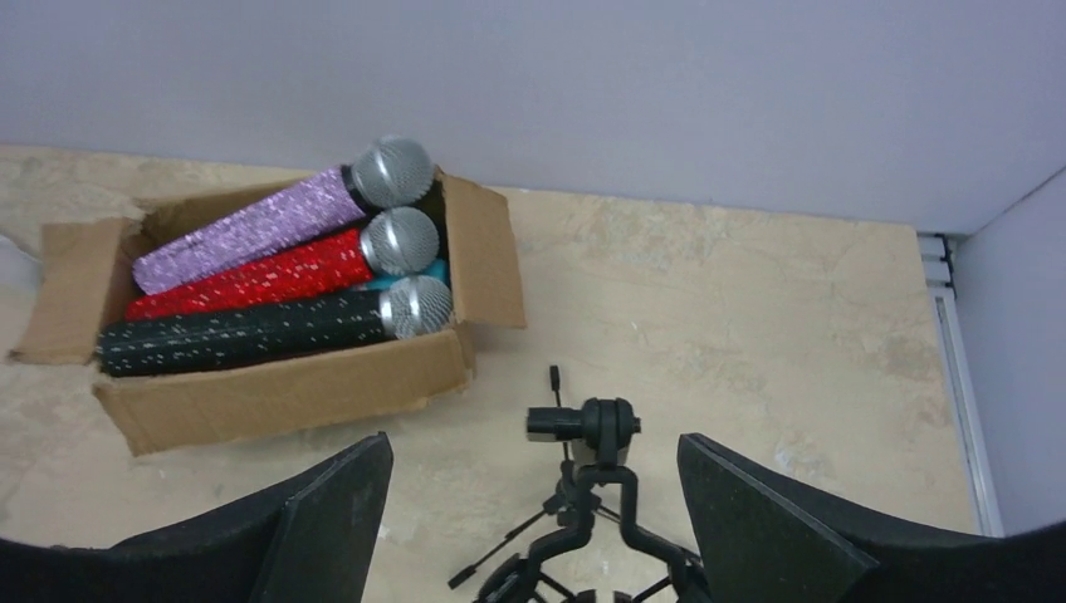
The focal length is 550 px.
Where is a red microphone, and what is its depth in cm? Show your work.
Location: (394, 248)
Edges: (128, 308), (437, 232)
Apparent size = √((437 - 128)² + (308 - 232)²) = 318 px
True size ≈ 23.0 cm
Depth = focal length · true size / apparent size = 550 · 23.0 / 318 = 39.8 cm
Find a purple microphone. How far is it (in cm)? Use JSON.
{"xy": [386, 181], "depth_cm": 37.7}
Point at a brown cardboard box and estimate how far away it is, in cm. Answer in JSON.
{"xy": [342, 386], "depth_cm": 37.8}
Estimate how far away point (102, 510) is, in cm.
44.9
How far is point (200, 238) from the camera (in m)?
0.399
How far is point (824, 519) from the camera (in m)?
0.080
